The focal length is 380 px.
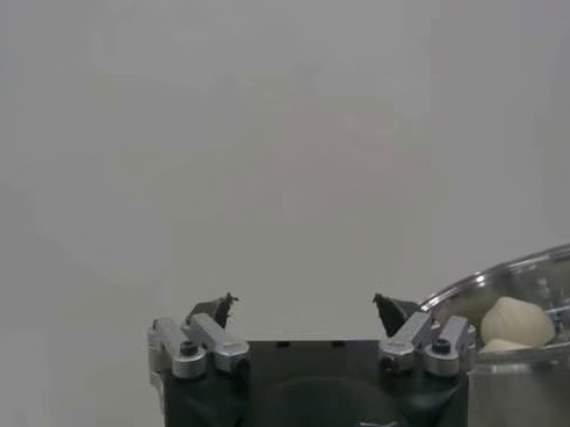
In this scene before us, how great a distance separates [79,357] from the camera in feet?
1.824

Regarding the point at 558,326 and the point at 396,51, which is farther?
the point at 396,51

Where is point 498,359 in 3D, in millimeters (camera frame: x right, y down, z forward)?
(156, 106, 276)

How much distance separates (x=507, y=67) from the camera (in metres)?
0.665

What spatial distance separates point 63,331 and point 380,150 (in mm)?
561

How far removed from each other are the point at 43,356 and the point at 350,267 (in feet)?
1.566

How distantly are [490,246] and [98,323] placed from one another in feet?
2.095

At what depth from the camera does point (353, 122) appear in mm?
624

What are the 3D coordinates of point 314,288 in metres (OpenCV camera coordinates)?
(0.046, 0.119, 0.608)

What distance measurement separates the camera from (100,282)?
0.563 meters

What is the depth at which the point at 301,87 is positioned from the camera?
0.613m

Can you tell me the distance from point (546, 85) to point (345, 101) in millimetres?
371

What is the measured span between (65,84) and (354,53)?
448 millimetres

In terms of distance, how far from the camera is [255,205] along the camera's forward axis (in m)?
0.597

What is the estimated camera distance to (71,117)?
55.7cm

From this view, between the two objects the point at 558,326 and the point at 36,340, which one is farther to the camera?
the point at 36,340

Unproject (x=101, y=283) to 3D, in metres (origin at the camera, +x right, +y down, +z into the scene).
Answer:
(-0.272, 0.104, 0.563)

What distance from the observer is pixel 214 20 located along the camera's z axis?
0.593 metres

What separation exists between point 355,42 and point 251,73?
18.3cm

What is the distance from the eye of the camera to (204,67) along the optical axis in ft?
1.931

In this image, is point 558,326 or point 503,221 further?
point 503,221
